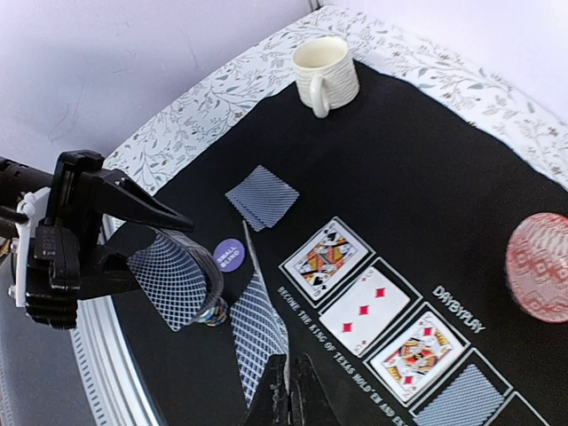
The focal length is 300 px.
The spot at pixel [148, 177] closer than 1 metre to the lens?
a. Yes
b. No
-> a
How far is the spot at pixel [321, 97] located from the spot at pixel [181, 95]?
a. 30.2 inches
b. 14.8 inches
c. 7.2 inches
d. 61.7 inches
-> b
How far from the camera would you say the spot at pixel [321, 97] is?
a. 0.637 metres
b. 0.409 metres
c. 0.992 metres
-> b
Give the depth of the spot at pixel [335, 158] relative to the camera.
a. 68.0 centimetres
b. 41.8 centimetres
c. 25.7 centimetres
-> b
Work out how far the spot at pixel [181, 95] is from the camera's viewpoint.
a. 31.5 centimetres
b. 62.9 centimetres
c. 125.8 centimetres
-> b
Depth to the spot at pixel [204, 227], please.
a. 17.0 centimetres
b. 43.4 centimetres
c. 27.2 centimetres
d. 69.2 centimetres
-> b
